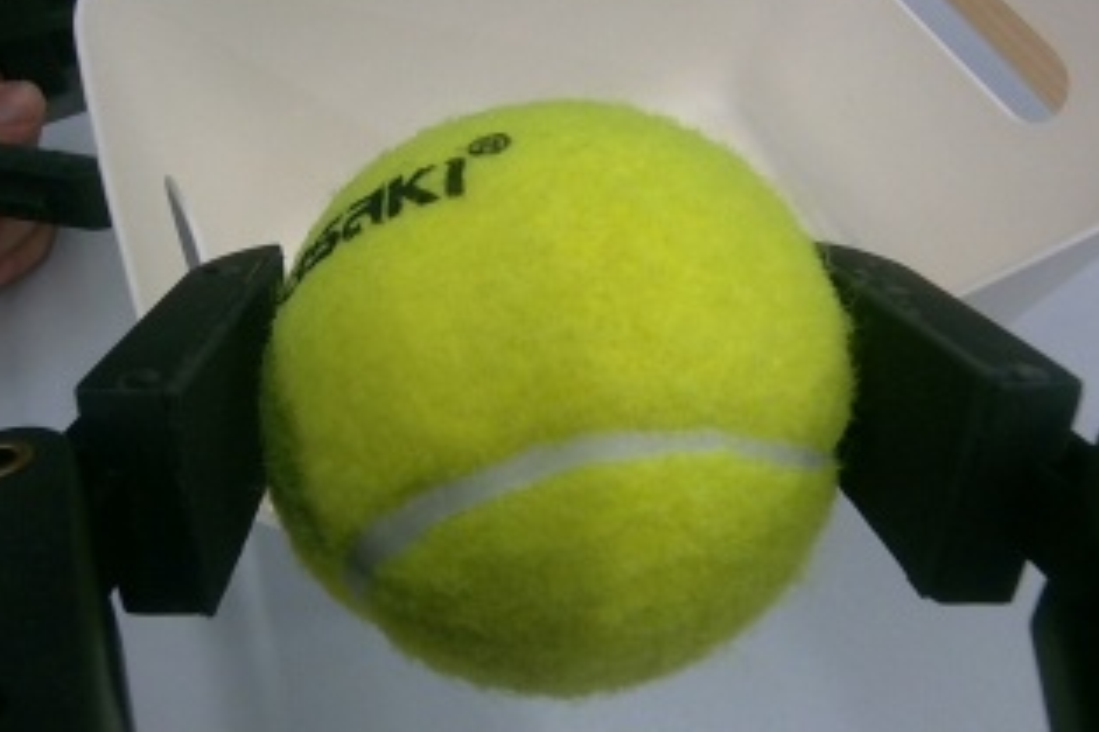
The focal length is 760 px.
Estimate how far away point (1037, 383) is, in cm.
6.9
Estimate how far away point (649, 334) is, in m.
0.07
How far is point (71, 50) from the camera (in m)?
0.29
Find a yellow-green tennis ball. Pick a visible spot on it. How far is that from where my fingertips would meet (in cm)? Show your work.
Where the fingertips would meet: at (545, 355), depth ≈ 11.2 cm
Yellow-green tennis ball: at (561, 373), depth ≈ 6.8 cm
Forward = object depth - fingertip depth = 6.8 - 11.2 = -4.4 cm
Right of the fingertips ≈ -0.2 cm
Down from the fingertips ≈ -0.1 cm
Distance = √(forward² + right² + down²) = √((-4.4)² + (-0.2)² + (-0.1)²) = 4.4 cm
